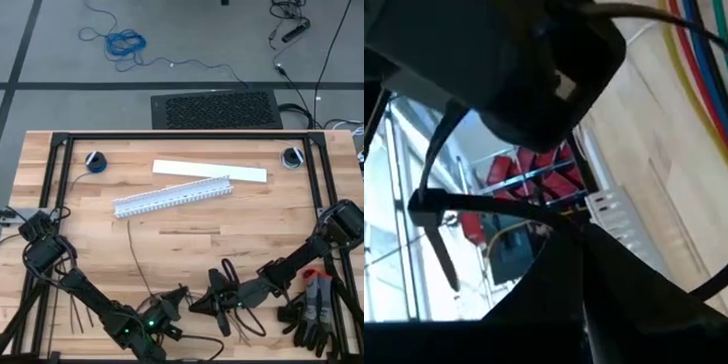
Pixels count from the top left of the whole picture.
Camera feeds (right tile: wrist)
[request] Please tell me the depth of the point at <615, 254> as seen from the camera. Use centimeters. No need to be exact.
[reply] 8 cm
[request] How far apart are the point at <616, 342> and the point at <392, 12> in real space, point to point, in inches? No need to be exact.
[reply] 3 in
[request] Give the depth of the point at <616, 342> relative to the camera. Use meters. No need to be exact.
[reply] 0.07 m
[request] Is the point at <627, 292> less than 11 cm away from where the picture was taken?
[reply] Yes
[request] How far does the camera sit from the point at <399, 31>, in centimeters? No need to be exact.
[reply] 8 cm
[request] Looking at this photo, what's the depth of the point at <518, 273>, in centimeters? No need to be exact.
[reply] 287 cm
